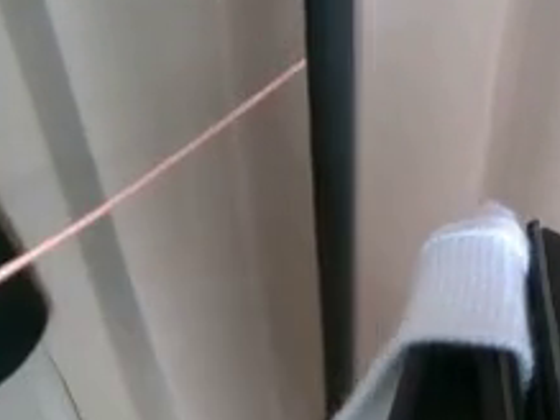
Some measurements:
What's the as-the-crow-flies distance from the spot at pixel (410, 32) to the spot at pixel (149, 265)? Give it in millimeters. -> 319 millimetres
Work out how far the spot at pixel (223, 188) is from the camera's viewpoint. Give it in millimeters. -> 782 millimetres
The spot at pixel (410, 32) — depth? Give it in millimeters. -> 614 millimetres
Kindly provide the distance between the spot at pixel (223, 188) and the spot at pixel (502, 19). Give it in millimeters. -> 288 millimetres
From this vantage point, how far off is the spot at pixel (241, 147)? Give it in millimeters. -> 767 millimetres
